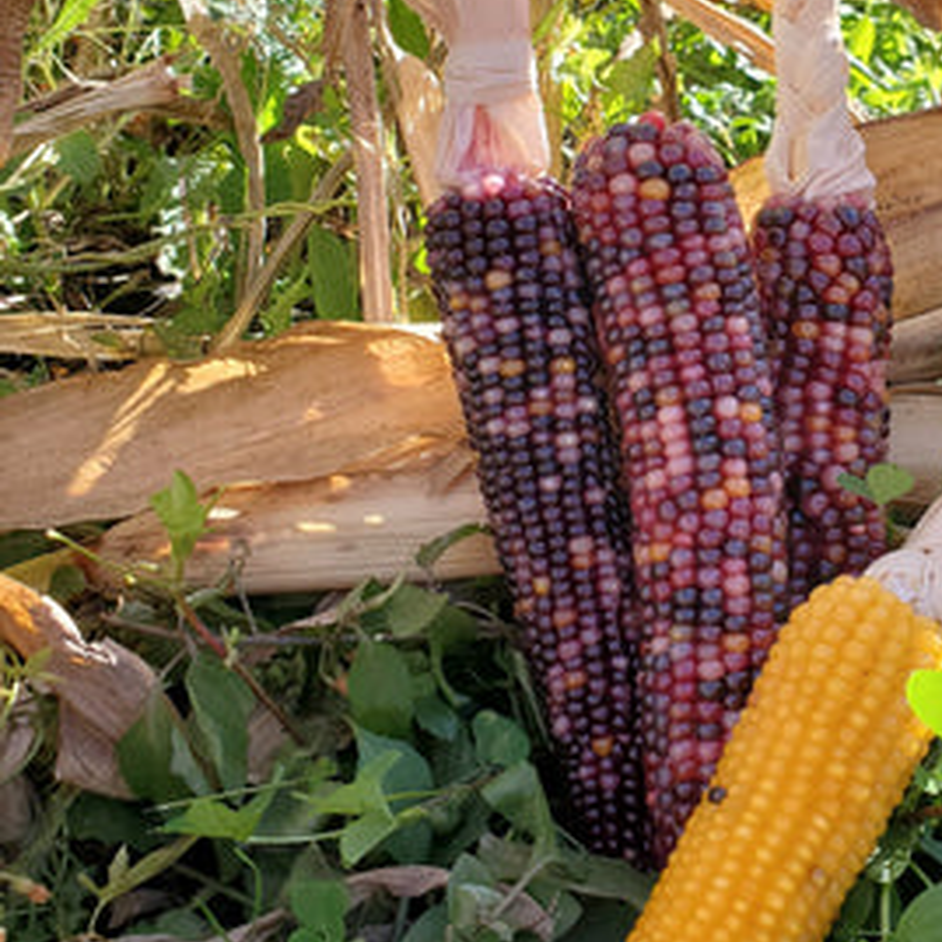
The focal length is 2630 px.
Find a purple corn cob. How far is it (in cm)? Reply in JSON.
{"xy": [684, 439], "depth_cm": 64.1}
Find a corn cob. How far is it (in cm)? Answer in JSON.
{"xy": [835, 744], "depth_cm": 59.2}
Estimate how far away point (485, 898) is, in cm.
58.7
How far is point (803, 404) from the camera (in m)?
0.670
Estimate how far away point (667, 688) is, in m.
0.638
